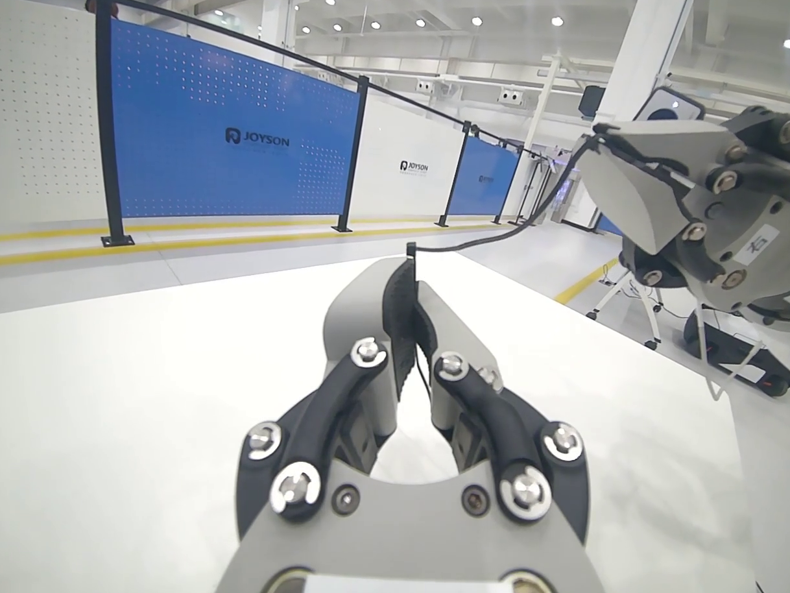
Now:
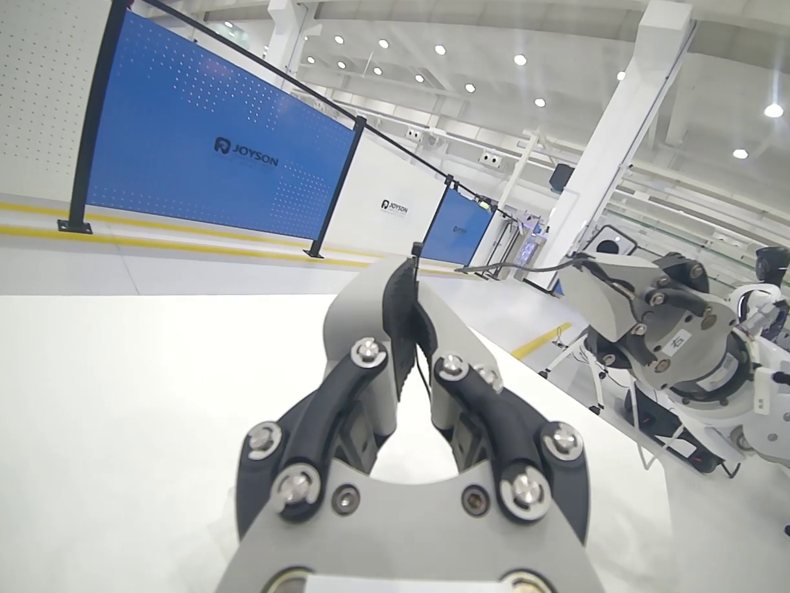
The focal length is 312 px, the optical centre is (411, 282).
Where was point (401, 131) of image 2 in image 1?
[411, 85]
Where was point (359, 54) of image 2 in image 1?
[353, 11]
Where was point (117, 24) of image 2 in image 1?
[106, 36]
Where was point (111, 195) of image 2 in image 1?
[143, 205]
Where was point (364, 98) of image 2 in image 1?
[367, 58]
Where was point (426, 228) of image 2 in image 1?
[450, 183]
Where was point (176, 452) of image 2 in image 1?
[203, 435]
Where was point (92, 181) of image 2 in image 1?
[122, 195]
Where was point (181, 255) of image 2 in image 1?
[220, 251]
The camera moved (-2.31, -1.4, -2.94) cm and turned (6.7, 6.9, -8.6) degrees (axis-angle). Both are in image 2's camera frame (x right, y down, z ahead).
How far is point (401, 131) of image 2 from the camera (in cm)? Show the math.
Same point in image 1: (411, 85)
Lens distortion: small
With the camera's turn undone = (411, 85) rotated by (-6.7, -6.9, 8.6) degrees = (400, 132)
Disparity in x = 400 - 401 = -1 px, too small to triangulate
Depth by eye: about 587.4 cm
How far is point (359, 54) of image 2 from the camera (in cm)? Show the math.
Same point in image 1: (353, 11)
Lens distortion: too large to triangulate
Depth by eye: about 574.6 cm
